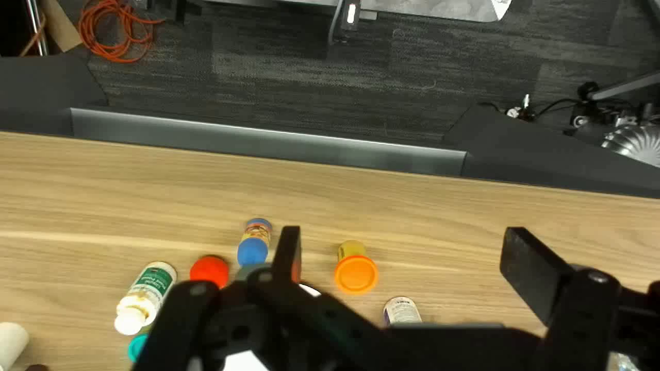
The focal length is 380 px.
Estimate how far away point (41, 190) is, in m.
0.445
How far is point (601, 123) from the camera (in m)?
1.350
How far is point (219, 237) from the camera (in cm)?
47.9
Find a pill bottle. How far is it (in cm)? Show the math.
Position in the image: (402, 310)
Endpoints: (383, 312), (417, 308)
Apparent size = sqrt((417 - 383)^2 + (312 - 308)^2) = 34 px
True size ≈ 4.7 cm
Distance = focal length * true size / apparent size = 380 * 4.7 / 34 = 52.5 cm
